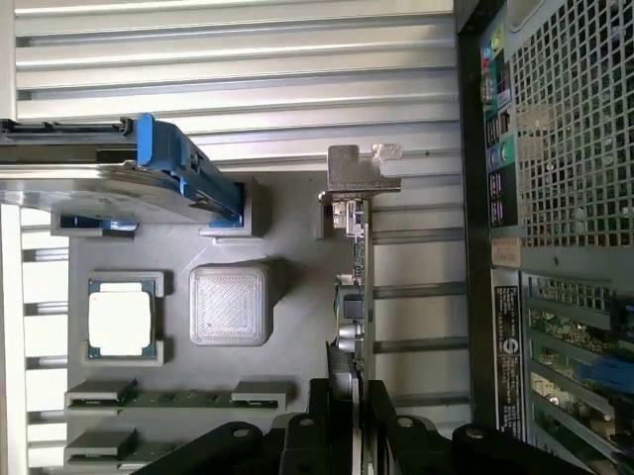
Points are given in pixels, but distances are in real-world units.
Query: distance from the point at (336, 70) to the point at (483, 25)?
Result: Somewhere around 4.0 in.
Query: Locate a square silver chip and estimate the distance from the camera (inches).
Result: (119, 323), 10.2 in
